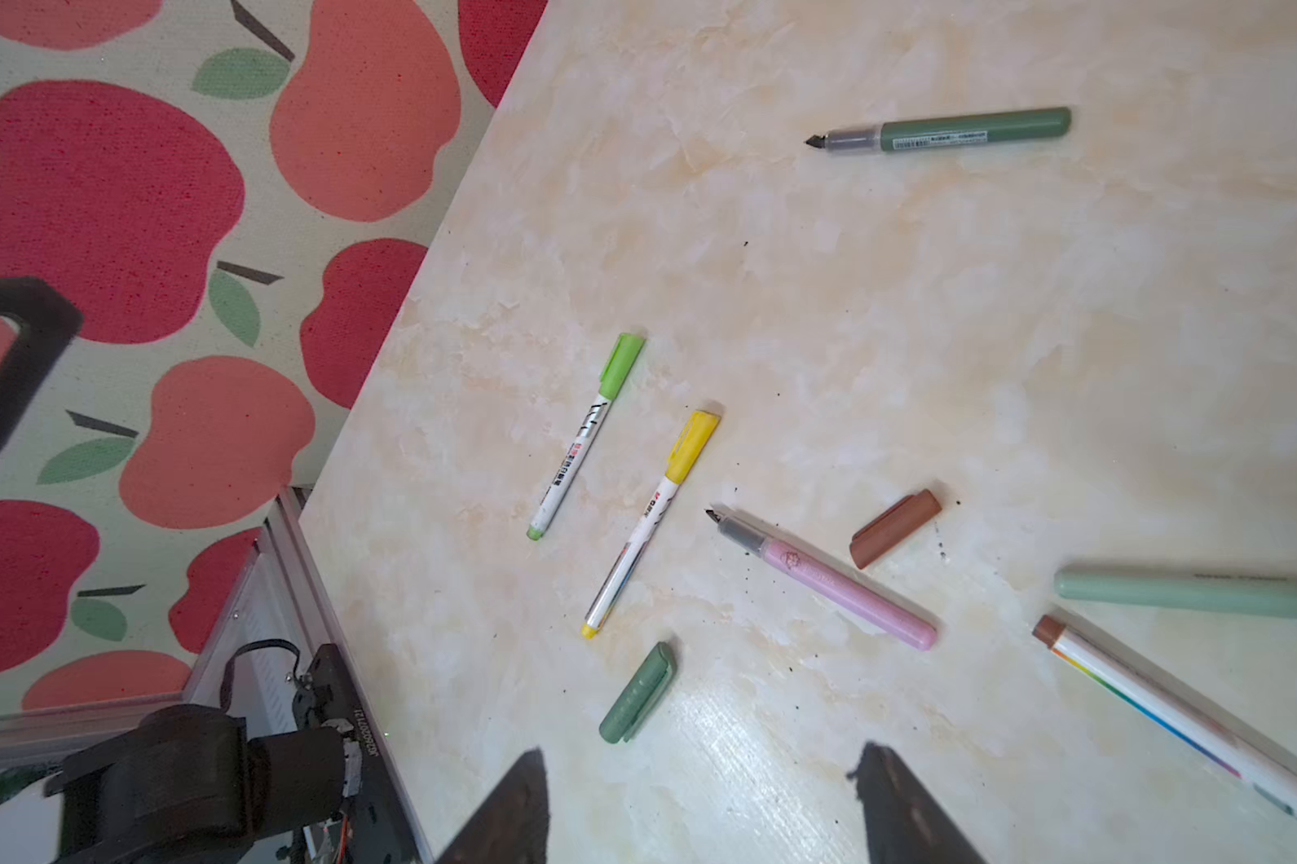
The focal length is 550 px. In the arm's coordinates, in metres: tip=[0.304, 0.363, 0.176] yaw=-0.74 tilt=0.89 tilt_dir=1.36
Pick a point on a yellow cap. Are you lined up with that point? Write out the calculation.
Yellow cap: at (703, 422)
Where the gripper would land if lowered straight down: (902, 686)
Gap right in the image ≈ -0.090 m
Gap up in the image ≈ 0.122 m
Image right, in the arm's axes = (cos(yaw), sin(yaw)) = (cos(-0.74), sin(-0.74)) = (0.738, -0.674)
Image up, in the arm's axes = (-sin(yaw), cos(yaw)) = (0.674, 0.738)
Move = gap right × image right + gap up × image up = -0.090 × (0.738, -0.674) + 0.122 × (0.674, 0.738) = (0.016, 0.151) m
Goal = tip + move = (0.304, 0.363) + (0.016, 0.151) = (0.320, 0.514) m
Length of the move = √(0.016² + 0.151²) = 0.152 m
Lined up (within 0.02 m)? 0.152 ≥ 0.02, so no
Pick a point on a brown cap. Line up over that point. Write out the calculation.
Brown cap: at (915, 511)
Where the gripper would land if lowered straight down: (902, 686)
Gap right in the image ≈ 0.014 m
Gap up in the image ≈ 0.066 m
Image right, in the arm's axes = (cos(yaw), sin(yaw)) = (cos(-0.74), sin(-0.74)) = (0.738, -0.674)
Image up, in the arm's axes = (-sin(yaw), cos(yaw)) = (0.674, 0.738)
Move = gap right × image right + gap up × image up = 0.014 × (0.738, -0.674) + 0.066 × (0.674, 0.738) = (0.055, 0.039) m
Goal = tip + move = (0.304, 0.363) + (0.055, 0.039) = (0.359, 0.402) m
Length of the move = √(0.055² + 0.039²) = 0.067 m
Lined up to begin with (within 0.02 m)? 0.067 ≥ 0.02, so no
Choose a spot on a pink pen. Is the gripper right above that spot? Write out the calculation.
Pink pen: at (822, 579)
Where the gripper would land if lowered straight down: (902, 686)
Gap right in the image ≈ -0.029 m
Gap up in the image ≈ 0.042 m
Image right, in the arm's axes = (cos(yaw), sin(yaw)) = (cos(-0.74), sin(-0.74)) = (0.738, -0.674)
Image up, in the arm's axes = (-sin(yaw), cos(yaw)) = (0.674, 0.738)
Move = gap right × image right + gap up × image up = -0.029 × (0.738, -0.674) + 0.042 × (0.674, 0.738) = (0.007, 0.051) m
Goal = tip + move = (0.304, 0.363) + (0.007, 0.051) = (0.311, 0.414) m
Length of the move = √(0.007² + 0.051²) = 0.051 m
Lined up (within 0.02 m)? 0.051 ≥ 0.02, so no
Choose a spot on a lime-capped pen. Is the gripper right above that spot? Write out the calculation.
Lime-capped pen: at (627, 348)
Where the gripper would land if lowered straight down: (902, 686)
Gap right in the image ≈ -0.146 m
Gap up in the image ≈ 0.178 m
Image right, in the arm's axes = (cos(yaw), sin(yaw)) = (cos(-0.74), sin(-0.74)) = (0.738, -0.674)
Image up, in the arm's axes = (-sin(yaw), cos(yaw)) = (0.674, 0.738)
Move = gap right × image right + gap up × image up = -0.146 × (0.738, -0.674) + 0.178 × (0.674, 0.738) = (0.012, 0.230) m
Goal = tip + move = (0.304, 0.363) + (0.012, 0.230) = (0.316, 0.593) m
Length of the move = √(0.012² + 0.230²) = 0.230 m
Lined up (within 0.02 m)? 0.230 ≥ 0.02, so no
